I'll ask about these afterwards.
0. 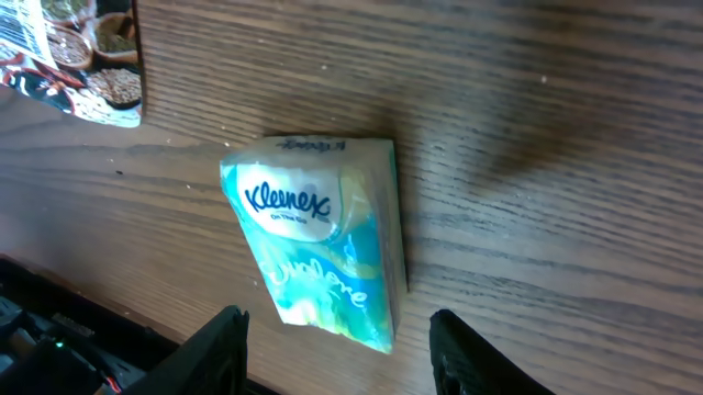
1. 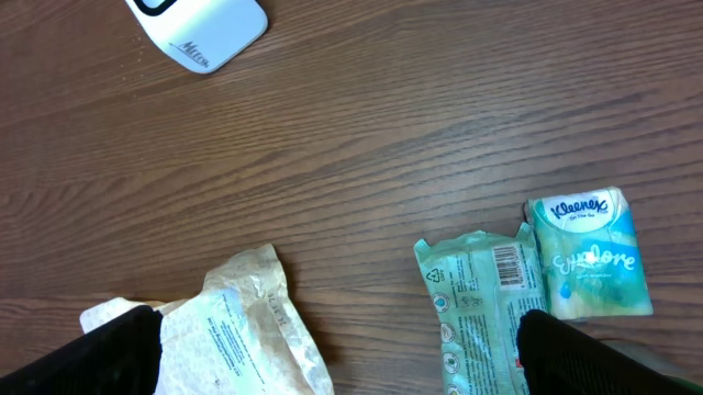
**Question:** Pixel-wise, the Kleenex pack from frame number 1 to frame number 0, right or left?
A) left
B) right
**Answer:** A)

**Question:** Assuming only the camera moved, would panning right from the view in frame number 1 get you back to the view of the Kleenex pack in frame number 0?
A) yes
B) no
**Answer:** A)

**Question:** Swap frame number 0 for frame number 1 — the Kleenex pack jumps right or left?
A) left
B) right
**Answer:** B)

